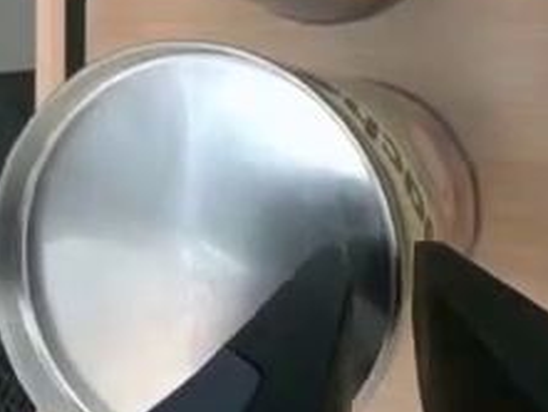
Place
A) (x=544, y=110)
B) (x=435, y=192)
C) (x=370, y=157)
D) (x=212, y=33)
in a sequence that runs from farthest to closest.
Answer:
(x=212, y=33) > (x=544, y=110) > (x=435, y=192) > (x=370, y=157)

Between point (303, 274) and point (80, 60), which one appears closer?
point (303, 274)

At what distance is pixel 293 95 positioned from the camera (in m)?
0.115

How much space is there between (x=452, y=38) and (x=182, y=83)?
0.099 m

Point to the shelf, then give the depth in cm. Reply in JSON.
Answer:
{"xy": [521, 58], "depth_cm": 19.1}

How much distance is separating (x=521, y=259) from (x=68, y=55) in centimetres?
14.2

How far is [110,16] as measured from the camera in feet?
0.754

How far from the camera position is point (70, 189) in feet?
0.410

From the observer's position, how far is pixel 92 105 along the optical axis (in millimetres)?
123

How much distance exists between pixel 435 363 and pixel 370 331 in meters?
0.019

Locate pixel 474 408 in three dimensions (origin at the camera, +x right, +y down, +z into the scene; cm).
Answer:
(2.0, 2.0, 8.0)

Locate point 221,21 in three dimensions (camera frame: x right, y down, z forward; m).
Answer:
(-0.014, -0.051, 0.217)

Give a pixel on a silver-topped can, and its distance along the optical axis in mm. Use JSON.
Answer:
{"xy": [199, 232], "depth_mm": 120}

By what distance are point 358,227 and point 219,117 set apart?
0.085ft

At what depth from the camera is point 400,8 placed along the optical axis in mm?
200

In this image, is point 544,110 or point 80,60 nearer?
point 544,110

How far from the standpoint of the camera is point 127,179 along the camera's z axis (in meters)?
0.122

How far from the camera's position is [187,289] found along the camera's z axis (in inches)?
4.74

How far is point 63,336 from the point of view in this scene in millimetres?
126
